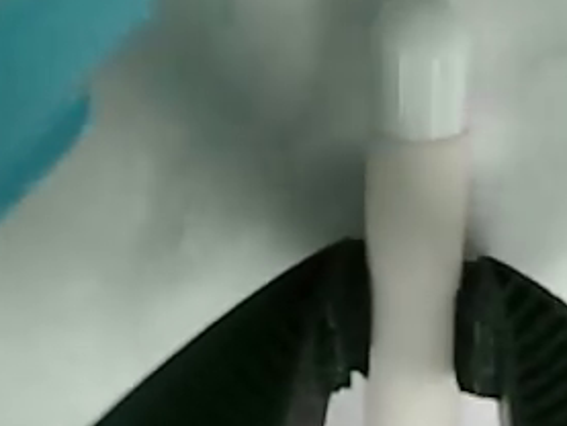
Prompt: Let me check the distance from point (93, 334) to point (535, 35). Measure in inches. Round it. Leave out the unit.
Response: 3

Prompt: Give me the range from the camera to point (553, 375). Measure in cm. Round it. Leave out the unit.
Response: 11

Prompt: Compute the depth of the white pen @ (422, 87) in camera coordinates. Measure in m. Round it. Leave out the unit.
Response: 0.12

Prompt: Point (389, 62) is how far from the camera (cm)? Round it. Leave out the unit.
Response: 12

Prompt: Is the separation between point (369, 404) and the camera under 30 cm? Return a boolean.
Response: True

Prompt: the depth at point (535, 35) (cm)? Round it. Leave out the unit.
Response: 12

